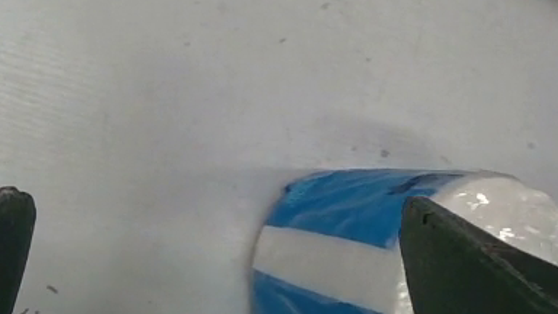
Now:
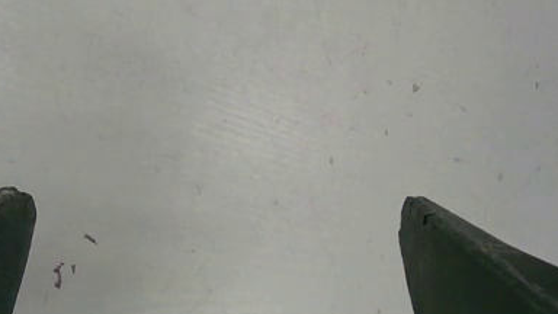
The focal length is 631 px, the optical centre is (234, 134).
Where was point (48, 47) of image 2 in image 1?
[17, 130]
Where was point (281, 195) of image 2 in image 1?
[239, 254]
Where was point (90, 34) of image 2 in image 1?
[54, 117]
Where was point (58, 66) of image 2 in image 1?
[26, 145]
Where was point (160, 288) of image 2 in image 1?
out of view
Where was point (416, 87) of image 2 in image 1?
[385, 153]
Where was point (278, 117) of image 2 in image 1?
[235, 183]
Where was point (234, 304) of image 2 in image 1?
out of view
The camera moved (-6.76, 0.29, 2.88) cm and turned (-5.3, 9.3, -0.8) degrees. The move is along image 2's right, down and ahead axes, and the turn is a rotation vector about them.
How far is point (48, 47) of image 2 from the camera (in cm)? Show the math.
In image 1: (17, 130)
Lens distortion: small
With the camera's turn undone = (17, 130) rotated by (5.3, -9.3, 0.8) degrees = (-107, 65)
Shift in x = -107 − 48 = -155 px
Pixels from centre = -107 − 234 = -341 px
Depth = (focal length × move right − pixels from centre × move ahead) / shift = (631 × (-6.76) − (-341) × 2.88) / (-155) = (-4265.56 − (-982.08)) / (-155) = -3283.48 / (-155) = 21.2 cm
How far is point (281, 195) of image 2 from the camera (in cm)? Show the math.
In image 1: (239, 254)
Lens distortion: small
With the camera's turn undone = (239, 254) rotated by (5.3, -9.3, 0.8) degrees = (135, 195)
Shift in x = 135 − 281 = -146 px
Pixels from centre = 135 − 234 = -99 px
Depth = (focal length × move right − pixels from centre × move ahead) / shift = (631 × (-6.76) − (-99) × 2.88) / (-146) = (-4265.56 − (-285.12)) / (-146) = -3980.44 / (-146) = 27.3 cm
